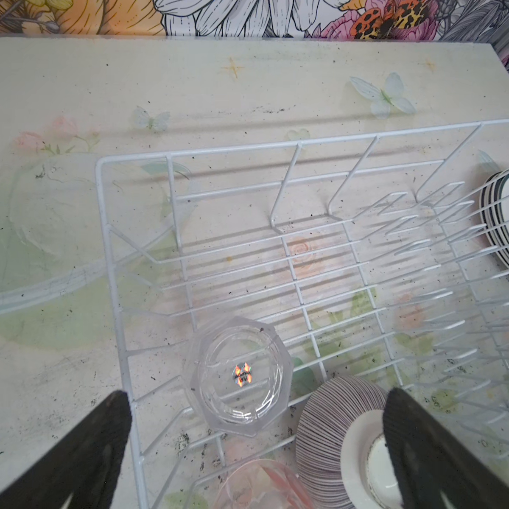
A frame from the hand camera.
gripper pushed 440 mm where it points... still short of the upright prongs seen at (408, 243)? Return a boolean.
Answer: false
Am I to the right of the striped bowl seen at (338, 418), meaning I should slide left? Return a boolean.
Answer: false
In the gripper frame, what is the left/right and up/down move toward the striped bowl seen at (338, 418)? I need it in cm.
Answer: In the end effector's frame, pointing the fingers straight at the striped bowl seen at (338, 418) calls for a shift of 6.7 cm to the right and 13.6 cm down.
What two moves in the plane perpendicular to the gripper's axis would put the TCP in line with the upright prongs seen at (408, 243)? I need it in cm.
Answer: You'd move 20.6 cm to the right and 8.3 cm down.
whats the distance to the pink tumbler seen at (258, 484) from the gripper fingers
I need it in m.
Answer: Roughly 0.224 m.
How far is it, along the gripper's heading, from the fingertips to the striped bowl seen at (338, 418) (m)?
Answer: 0.088 m more.
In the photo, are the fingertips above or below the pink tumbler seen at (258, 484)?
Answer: The fingertips appear above the pink tumbler seen at (258, 484) in the photo.
